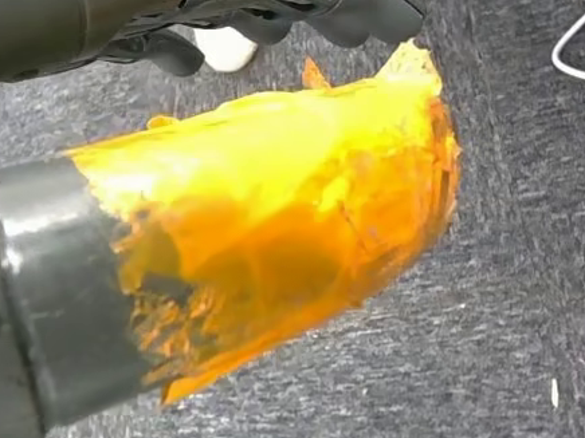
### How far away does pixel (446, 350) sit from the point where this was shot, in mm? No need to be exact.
about 593 millimeters

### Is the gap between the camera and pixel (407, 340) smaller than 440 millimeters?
no

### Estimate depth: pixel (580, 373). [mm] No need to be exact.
about 542 millimeters

